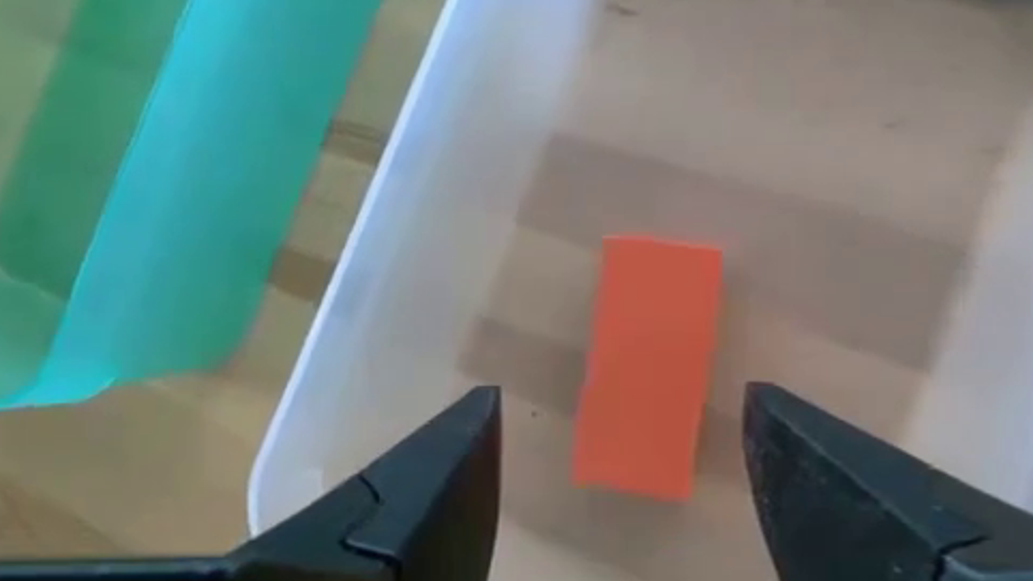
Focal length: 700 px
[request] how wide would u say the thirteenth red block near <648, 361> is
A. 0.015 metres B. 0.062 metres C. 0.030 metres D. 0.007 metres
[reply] C
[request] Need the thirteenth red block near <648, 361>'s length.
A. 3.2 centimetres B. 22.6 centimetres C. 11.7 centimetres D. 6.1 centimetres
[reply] D
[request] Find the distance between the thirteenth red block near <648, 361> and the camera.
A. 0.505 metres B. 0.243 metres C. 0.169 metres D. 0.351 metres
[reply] C
